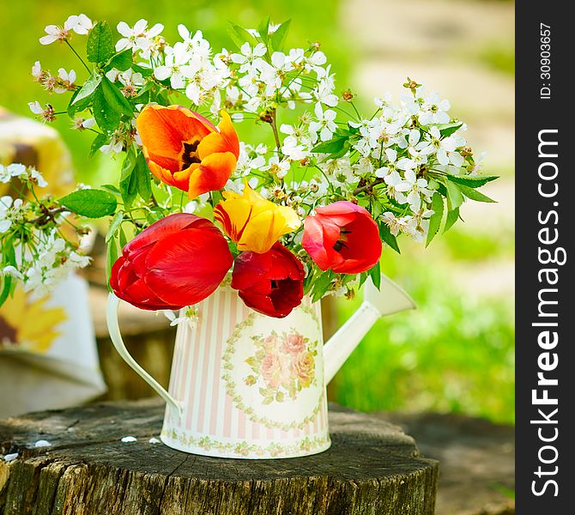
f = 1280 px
(1) Measure the straight-line distance from the watering can handle at x=127, y=355 to the pink striped watering can at x=257, y=374.
Solution: about 0.107 m
(2) What does the orange tulip at x=188, y=148 measure across?
Solution: about 0.080 m
(3) longest dimension the watering can handle
Solution: about 0.113 m
